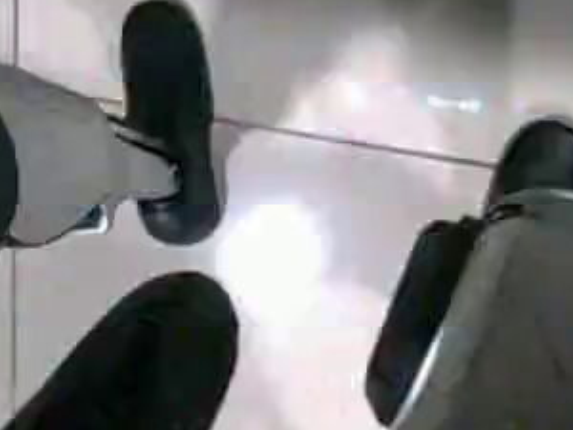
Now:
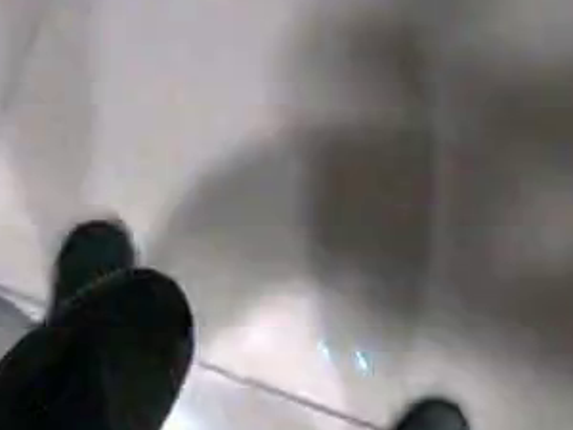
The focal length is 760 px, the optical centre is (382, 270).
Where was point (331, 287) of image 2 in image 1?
[411, 21]
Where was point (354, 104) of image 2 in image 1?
out of view
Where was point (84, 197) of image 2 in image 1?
out of view
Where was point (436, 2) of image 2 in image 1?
out of view
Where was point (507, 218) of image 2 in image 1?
out of view
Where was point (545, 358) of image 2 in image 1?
out of view
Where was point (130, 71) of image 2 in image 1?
out of view
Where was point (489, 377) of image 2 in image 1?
out of view
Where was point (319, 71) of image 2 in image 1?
out of view
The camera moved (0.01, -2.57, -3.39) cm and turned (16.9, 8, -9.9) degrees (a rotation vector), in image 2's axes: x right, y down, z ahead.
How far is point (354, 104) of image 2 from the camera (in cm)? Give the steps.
In image 1: out of view, so can't triangulate
Depth by eye: about 54.6 cm
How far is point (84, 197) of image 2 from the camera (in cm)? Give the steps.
In image 1: out of view, so can't triangulate
Depth by eye: about 56.2 cm
